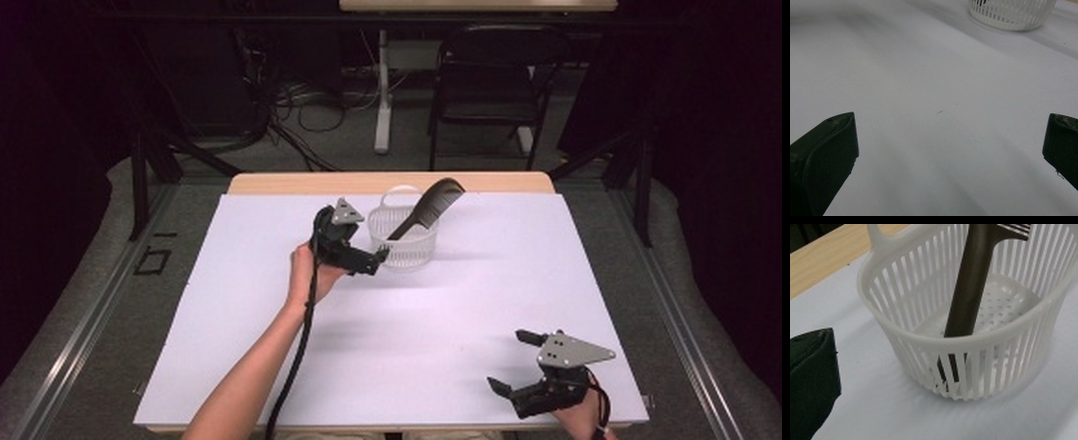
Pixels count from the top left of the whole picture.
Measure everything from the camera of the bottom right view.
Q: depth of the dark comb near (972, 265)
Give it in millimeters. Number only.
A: 168
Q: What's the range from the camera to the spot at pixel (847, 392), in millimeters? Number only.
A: 215
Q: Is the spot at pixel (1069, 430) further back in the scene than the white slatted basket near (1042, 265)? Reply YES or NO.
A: NO
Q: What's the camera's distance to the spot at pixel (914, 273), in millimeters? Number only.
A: 188
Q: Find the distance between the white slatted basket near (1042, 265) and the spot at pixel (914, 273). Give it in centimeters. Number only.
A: 9.8
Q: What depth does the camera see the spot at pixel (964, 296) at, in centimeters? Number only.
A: 16.9
